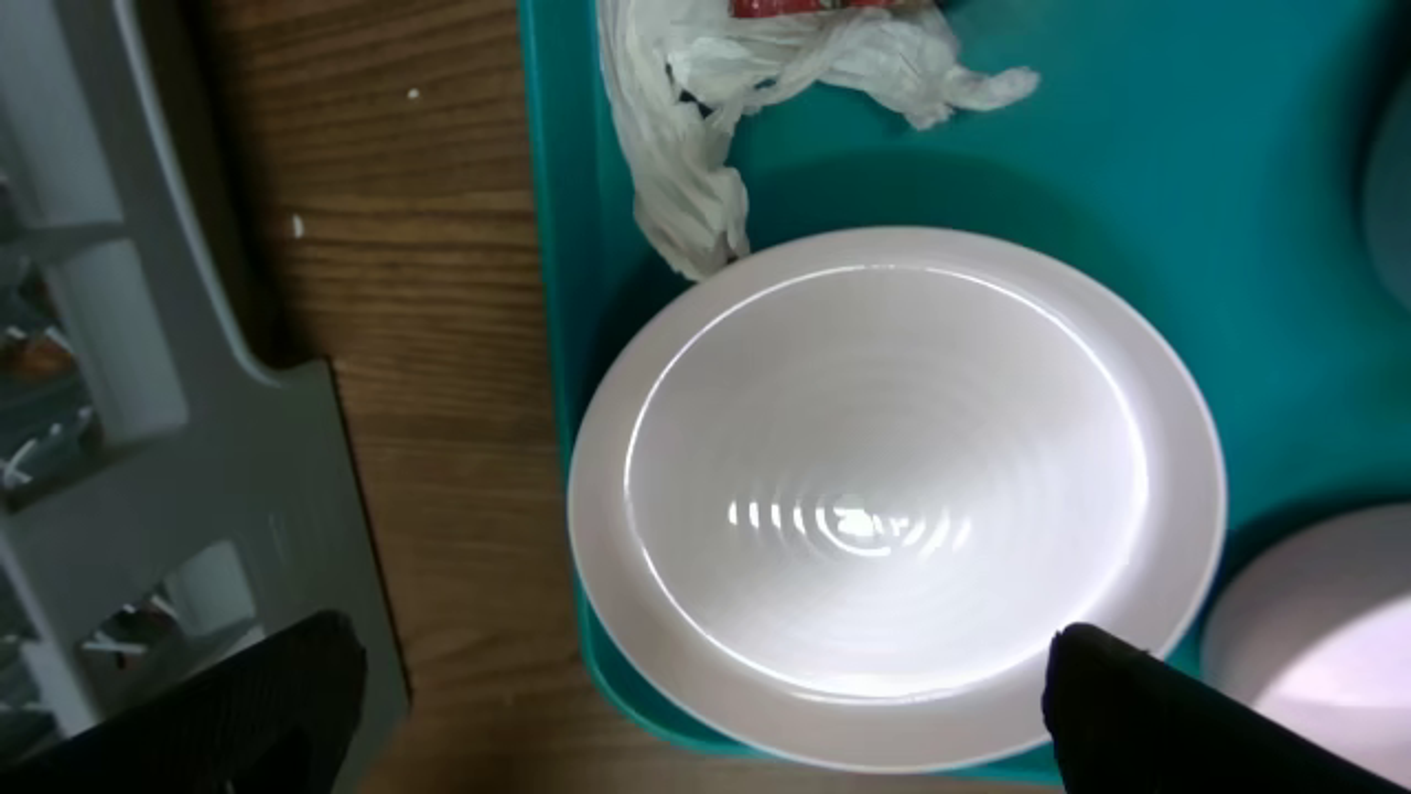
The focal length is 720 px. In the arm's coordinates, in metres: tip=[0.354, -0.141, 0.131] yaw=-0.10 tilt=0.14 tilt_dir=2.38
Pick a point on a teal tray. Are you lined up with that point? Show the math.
Teal tray: pixel (1169, 173)
Going straight down, the gripper lands at: (753, 367)
Offset right in the picture ≈ 0.105 m
Offset up in the picture ≈ 0.056 m
Picture right, in the arm's axes = (cos(yaw), sin(yaw)) = (cos(-0.10), sin(-0.10)) = (0.995, -0.100)
Picture up, in the arm's axes = (-sin(yaw), cos(yaw)) = (0.100, 0.995)
Move = offset right · picture right + offset up · picture up = 0.105 · (0.995, -0.100) + 0.056 · (0.100, 0.995) = (0.110, 0.045) m
Target = tip + move = (0.354, -0.141) + (0.110, 0.045) = (0.464, -0.096) m
Length of the move = √(0.110² + 0.045²) = 0.119 m
Lined up (within 0.02 m)? 0.119 ≥ 0.02, so no
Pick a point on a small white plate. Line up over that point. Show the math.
Small white plate: pixel (898, 477)
Going straight down, the gripper lands at: (753, 367)
Offset right in the picture ≈ 0.046 m
Offset up in the picture ≈ -0.036 m
Picture right, in the arm's axes = (cos(yaw), sin(yaw)) = (cos(-0.10), sin(-0.10)) = (0.995, -0.100)
Picture up, in the arm's axes = (-sin(yaw), cos(yaw)) = (0.100, 0.995)
Move = offset right · picture right + offset up · picture up = 0.046 · (0.995, -0.100) + (-0.036) · (0.100, 0.995) = (0.042, -0.040) m
Target = tip + move = (0.354, -0.141) + (0.042, -0.040) = (0.396, -0.181) m
Length of the move = √(0.042² + (-0.040)²) = 0.058 m
Already lined up (within 0.02 m)? 0.058 ≥ 0.02, so no
